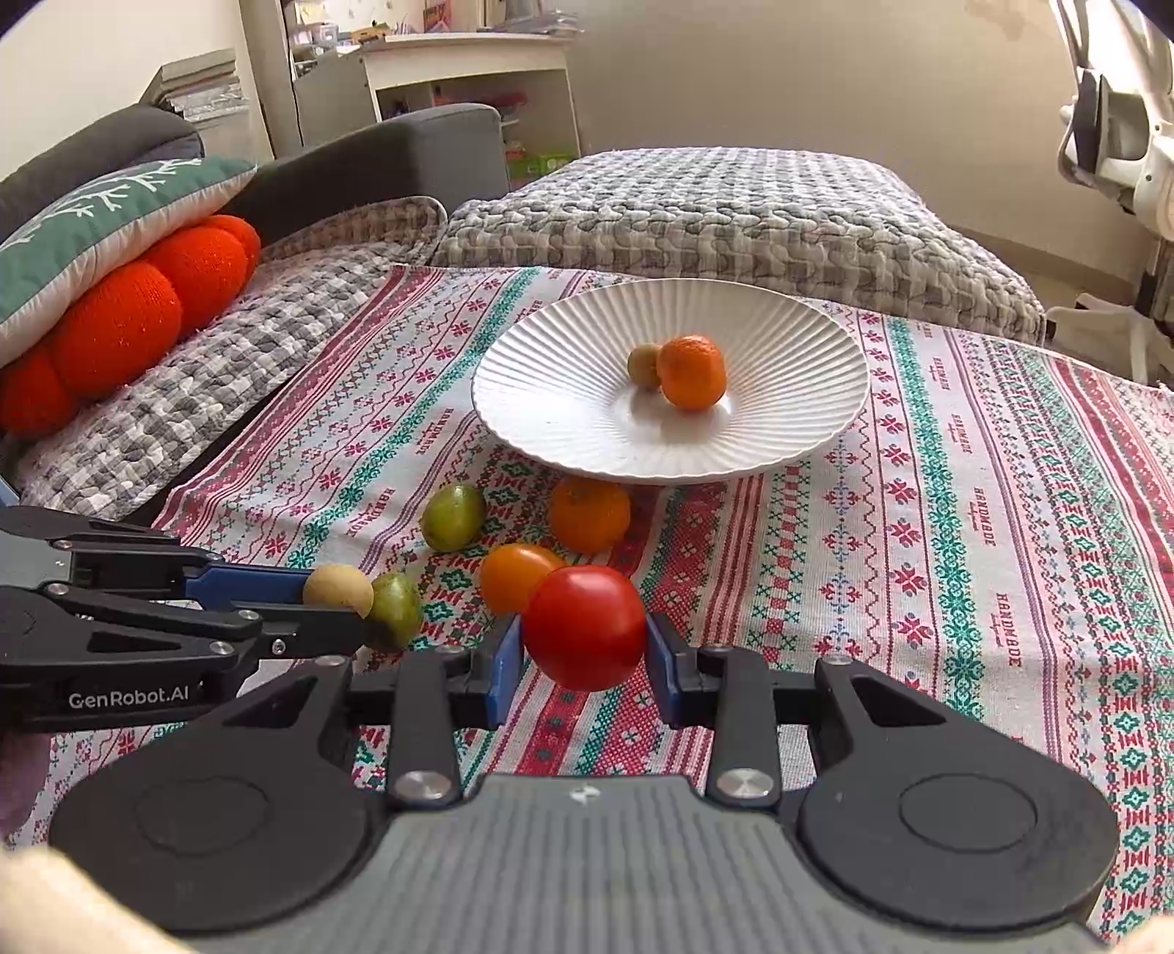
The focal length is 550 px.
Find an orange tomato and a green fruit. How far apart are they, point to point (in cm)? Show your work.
Orange tomato: pixel (511, 571), depth ≈ 20.6 cm
Green fruit: pixel (454, 514), depth ≈ 24.1 cm
Difference in the image plane ≈ 3.7 cm
Depth difference = 24.1 − 20.6 = 3.5 cm
Total distance = √(difference in the image plane² + depth difference²) = √(3.7² + 3.5²) = 5.1 cm
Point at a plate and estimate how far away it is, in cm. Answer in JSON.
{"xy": [552, 389], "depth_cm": 30.6}
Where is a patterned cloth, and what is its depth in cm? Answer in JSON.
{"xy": [797, 223], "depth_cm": 40.1}
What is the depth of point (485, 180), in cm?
60.8
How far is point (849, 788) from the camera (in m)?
0.051
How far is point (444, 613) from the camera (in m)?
0.225
